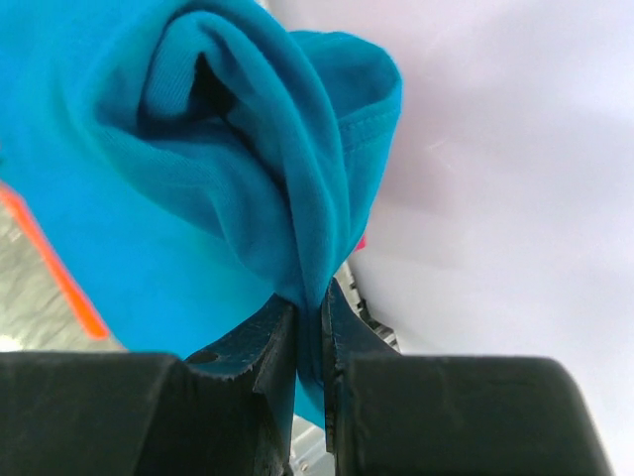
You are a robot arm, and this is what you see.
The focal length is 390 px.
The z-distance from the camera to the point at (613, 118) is 20.7 centimeters.
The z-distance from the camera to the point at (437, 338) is 43.9 centimeters.
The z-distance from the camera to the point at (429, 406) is 3.1 centimeters.
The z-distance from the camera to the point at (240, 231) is 12.7 centimeters.
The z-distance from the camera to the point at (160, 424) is 3.1 centimeters.
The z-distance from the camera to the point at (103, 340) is 33.0 centimeters.
